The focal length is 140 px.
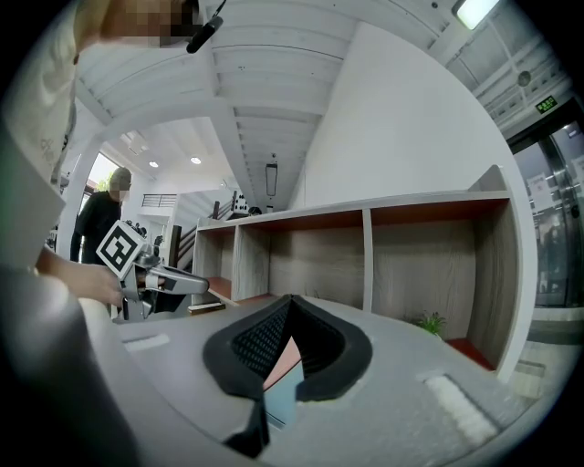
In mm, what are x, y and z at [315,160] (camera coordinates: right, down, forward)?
(286, -818, 1553)

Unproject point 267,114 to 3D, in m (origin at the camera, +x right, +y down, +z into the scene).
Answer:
(-0.302, -1.462, 1.453)

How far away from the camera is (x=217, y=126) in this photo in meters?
1.416

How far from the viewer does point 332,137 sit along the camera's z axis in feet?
3.403

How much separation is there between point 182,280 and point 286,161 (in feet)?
8.551

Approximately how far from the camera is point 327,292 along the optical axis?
32.4cm

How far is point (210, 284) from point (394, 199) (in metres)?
0.583

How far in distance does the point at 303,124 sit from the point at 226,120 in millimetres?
999

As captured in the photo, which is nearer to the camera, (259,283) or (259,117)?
(259,283)

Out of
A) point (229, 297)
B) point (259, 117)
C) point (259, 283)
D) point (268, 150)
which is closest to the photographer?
point (229, 297)

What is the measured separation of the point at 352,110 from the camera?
2.301ft

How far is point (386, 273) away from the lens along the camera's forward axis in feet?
0.855

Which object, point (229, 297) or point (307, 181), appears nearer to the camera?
point (229, 297)

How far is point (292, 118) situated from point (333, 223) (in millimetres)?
1876

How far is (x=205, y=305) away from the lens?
19.41 inches

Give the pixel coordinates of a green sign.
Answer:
(544, 102)

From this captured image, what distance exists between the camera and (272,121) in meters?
1.576

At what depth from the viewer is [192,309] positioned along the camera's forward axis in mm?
429
